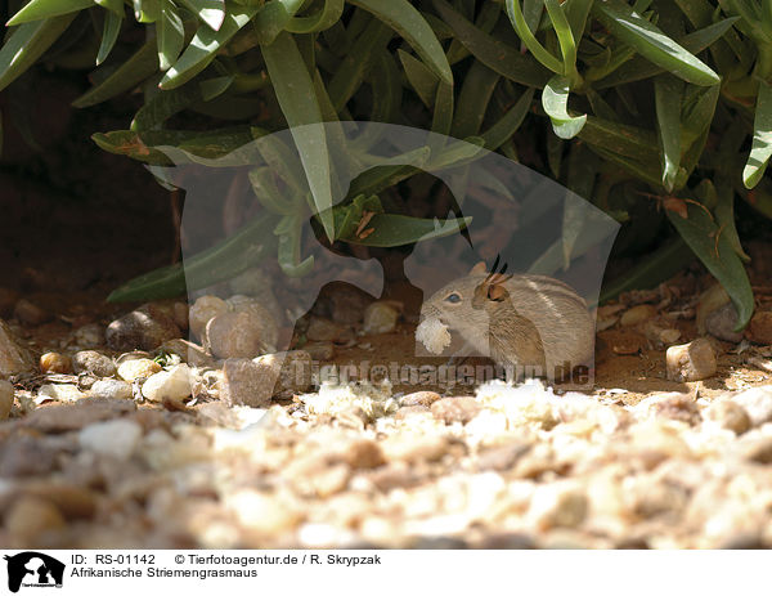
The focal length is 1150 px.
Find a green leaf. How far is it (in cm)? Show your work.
Location: (301, 120)
Edges: (281, 35), (332, 236)
Size in pixels = √((332 − 281)² + (236 − 35)²) = 207 px
True size ≈ 10.9 cm
Distance = focal length × true size / size in pixels = 1150 × 10.9 / 207 = 60.6 cm
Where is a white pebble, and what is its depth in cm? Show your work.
Location: (111, 438)
Edges: (79, 438), (140, 437)
Size in pixels = √((140 − 79)² + (438 − 437)²) = 61 px
True size ≈ 2.7 cm
Distance = focal length × true size / size in pixels = 1150 × 2.7 / 61 = 50.9 cm
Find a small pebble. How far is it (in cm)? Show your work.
Location: (142, 330)
Edges: (104, 336), (175, 323)
Size in pixels = √((175 − 104)² + (336 − 323)²) = 72 px
True size ≈ 4.4 cm
Distance = focal length × true size / size in pixels = 1150 × 4.4 / 72 = 70.3 cm
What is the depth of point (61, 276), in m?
0.805
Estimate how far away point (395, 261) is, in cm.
77.2
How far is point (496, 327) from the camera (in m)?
0.694
